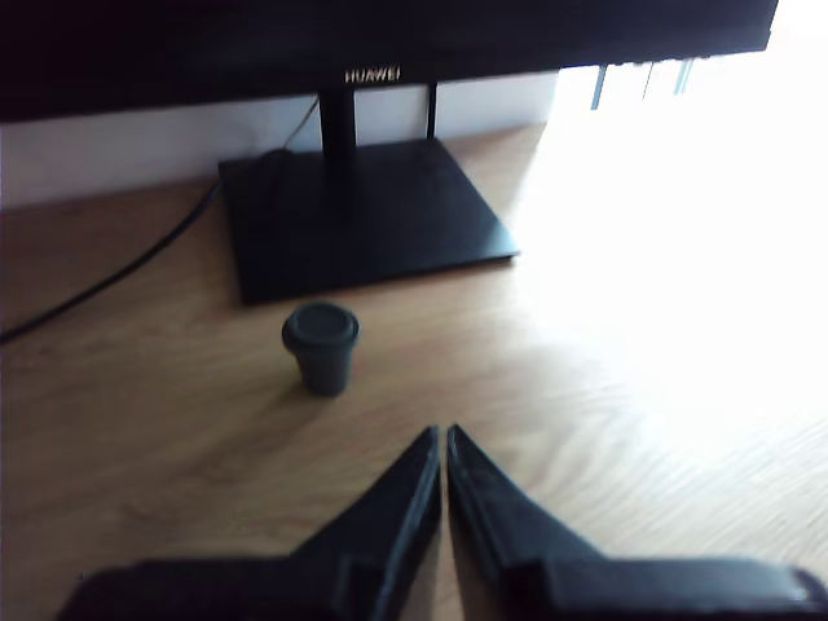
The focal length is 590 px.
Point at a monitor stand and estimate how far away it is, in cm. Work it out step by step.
Pixel: (361, 212)
Opposite edges: (226, 210), (459, 167)
Span in pixels = √((459 - 226)² + (210 - 167)²) = 237 px
Physical span ≈ 17.8 cm
Distance from the camera = focal length × physical span / span in pixels = 590 × 17.8 / 237 = 44.3 cm
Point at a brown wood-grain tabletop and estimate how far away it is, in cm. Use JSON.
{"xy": [168, 427], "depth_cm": 27.9}
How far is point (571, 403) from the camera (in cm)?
29.5
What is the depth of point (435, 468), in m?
0.113
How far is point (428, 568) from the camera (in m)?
0.112
